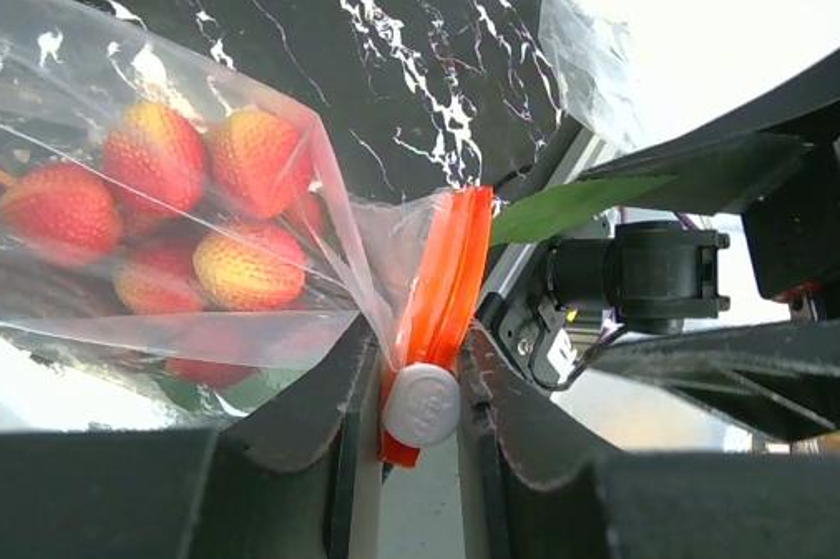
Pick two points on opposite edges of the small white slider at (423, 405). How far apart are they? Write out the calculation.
Physical size ≈ 1.5 cm
Edge pixels: (409, 447), (438, 367)
Apparent size = √((438 - 409)² + (447 - 367)²) = 85 px
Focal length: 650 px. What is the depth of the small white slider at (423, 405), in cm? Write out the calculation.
Distance = focal length · physical size / apparent size = 650 · 1.5 / 85 = 11.5 cm
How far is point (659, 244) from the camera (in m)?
0.476
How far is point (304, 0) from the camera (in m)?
0.412
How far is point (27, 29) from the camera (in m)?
0.290
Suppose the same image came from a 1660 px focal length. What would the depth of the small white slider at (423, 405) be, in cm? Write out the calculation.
Distance = focal length · physical size / apparent size = 1660 · 1.5 / 85 = 29.3 cm
